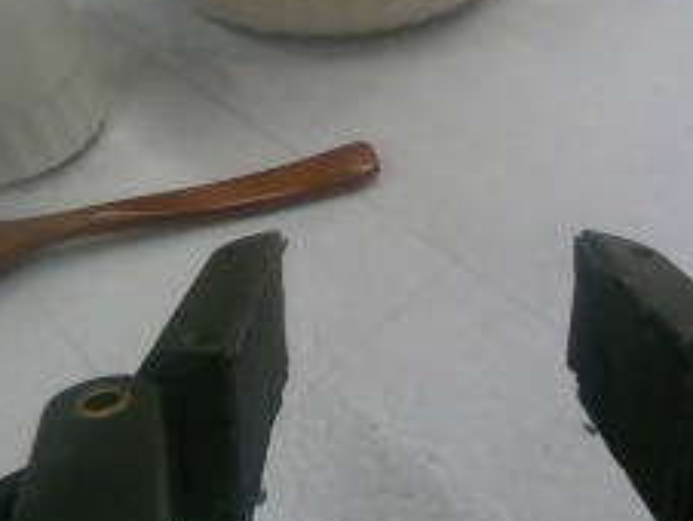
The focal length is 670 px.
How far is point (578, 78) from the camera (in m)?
0.245
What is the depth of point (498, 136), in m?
0.227
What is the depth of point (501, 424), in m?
0.160
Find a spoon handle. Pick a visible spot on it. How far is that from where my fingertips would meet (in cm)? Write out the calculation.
Where the fingertips would meet: at (422, 286), depth ≈ 11.2 cm
Spoon handle: at (341, 167), depth ≈ 21.1 cm
Forward = object depth - fingertip depth = 21.1 - 11.2 = 9.9 cm
Right of the fingertips ≈ -1.8 cm
Down from the fingertips ≈ -3.2 cm
Distance = √(forward² + right² + down²) = √(9.9² + (-1.8)² + (-3.2)²) = 10.6 cm
